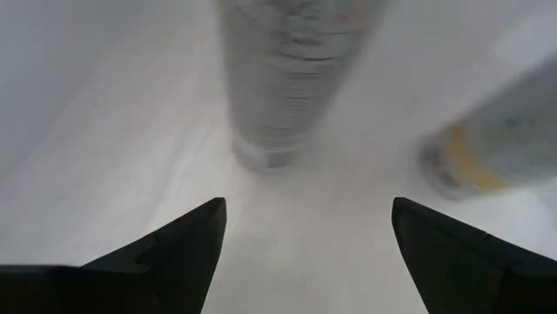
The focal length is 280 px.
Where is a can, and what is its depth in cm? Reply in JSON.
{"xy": [490, 155], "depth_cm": 15.8}
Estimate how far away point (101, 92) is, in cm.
20.7
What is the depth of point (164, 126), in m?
0.206
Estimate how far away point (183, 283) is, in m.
0.071
